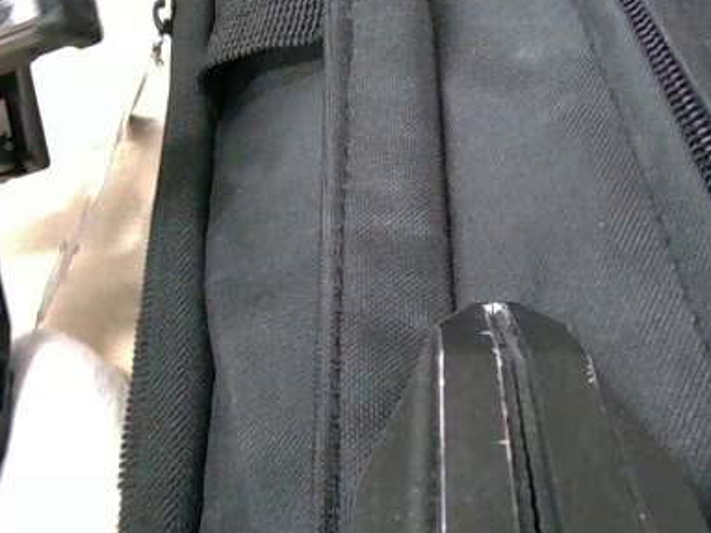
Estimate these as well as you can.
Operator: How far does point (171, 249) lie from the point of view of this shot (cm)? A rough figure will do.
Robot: Around 14 centimetres
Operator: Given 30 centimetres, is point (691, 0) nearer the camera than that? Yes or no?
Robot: Yes
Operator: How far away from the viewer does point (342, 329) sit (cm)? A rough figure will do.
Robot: Around 11 centimetres
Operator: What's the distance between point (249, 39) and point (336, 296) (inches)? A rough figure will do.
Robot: Around 3 inches
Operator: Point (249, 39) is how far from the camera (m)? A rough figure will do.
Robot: Around 0.16 metres
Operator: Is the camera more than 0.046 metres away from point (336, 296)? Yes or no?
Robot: Yes
